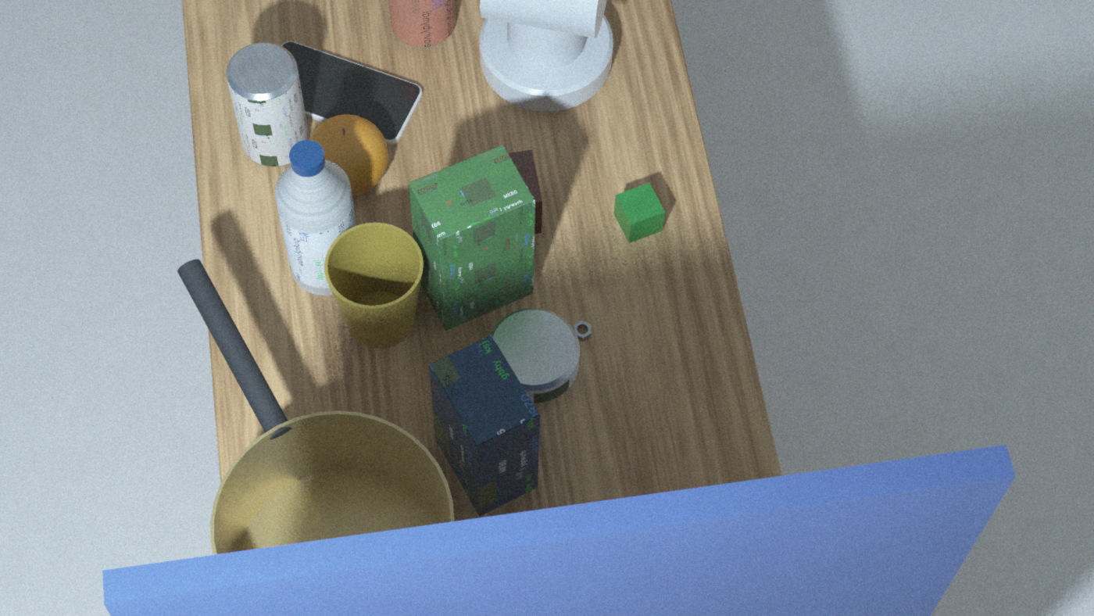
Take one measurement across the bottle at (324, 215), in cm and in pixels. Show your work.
Actual size: about 6.5 cm
Edges: (281, 224), (353, 210)
Size in pixels = sqrt((353 - 281)^2 + (224 - 210)^2) = 73 px
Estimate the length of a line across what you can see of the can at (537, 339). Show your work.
Actual size: about 8.7 cm
Edges: (519, 310), (567, 389)
Size in pixels = sqrt((567 - 519)^2 + (389 - 310)^2) = 92 px
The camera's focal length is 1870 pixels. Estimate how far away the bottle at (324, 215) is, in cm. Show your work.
Depth = focal length * actual size / size in pixels = 1870 * 6.5 / 73 = 166.5 cm
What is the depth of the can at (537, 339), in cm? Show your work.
Depth = focal length * actual size / size in pixels = 1870 * 8.7 / 92 = 176.8 cm
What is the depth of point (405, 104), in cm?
185.7
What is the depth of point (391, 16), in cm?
188.2
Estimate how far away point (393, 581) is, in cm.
106.8
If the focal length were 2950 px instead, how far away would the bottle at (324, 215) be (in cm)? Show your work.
Depth = focal length * actual size / size in pixels = 2950 * 6.5 / 73 = 262.7 cm
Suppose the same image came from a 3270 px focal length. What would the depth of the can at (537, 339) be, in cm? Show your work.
Depth = focal length * actual size / size in pixels = 3270 * 8.7 / 92 = 309.2 cm
